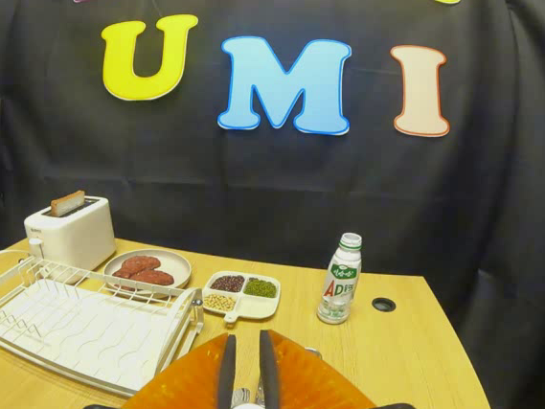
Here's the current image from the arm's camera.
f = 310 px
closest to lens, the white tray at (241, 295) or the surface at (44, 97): The white tray at (241, 295)
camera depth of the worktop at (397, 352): 46.3 cm
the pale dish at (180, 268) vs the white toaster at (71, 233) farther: The pale dish
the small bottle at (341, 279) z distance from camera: 51.8 cm
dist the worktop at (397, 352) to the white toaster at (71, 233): 68.1 cm
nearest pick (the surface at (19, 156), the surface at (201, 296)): The surface at (201, 296)
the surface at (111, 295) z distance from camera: 54.5 cm
